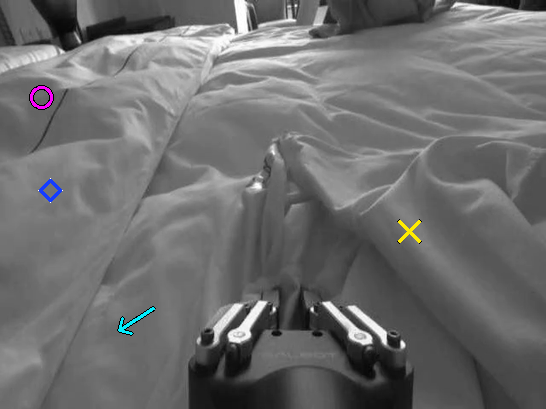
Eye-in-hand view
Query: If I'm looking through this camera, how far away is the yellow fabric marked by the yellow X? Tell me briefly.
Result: Around 0.179 m.
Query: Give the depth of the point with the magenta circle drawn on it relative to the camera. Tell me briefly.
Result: It's about 0.449 m away.
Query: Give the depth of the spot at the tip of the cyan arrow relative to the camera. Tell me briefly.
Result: It's 0.204 m away.
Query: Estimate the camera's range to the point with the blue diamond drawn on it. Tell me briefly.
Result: 0.270 m, roughly.
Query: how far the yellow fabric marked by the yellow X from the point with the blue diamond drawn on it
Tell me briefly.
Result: Looks like 0.322 m.
